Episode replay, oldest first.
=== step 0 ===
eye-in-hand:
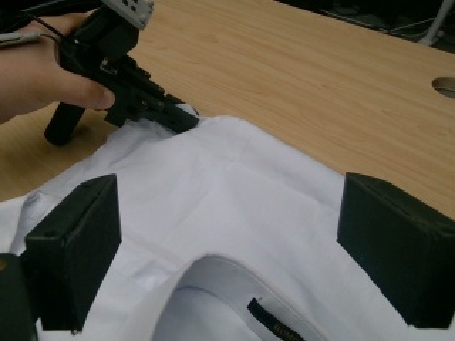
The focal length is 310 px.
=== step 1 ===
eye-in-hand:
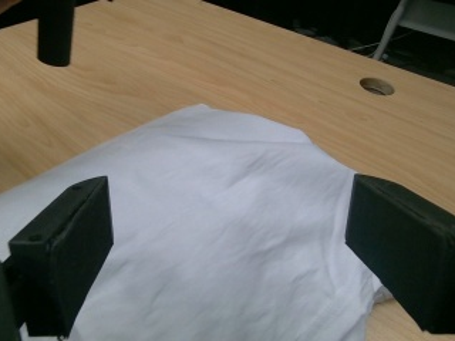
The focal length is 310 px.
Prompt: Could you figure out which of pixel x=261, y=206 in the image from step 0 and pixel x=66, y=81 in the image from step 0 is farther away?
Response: Pixel x=261, y=206 in the image from step 0.

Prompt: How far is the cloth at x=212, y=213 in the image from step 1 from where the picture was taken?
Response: 20.6 centimeters.

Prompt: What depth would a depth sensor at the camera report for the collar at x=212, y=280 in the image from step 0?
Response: 21.0 centimeters.

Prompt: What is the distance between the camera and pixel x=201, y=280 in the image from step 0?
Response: 21.1 centimeters.

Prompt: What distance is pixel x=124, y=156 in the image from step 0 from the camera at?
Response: 29.3 centimeters.

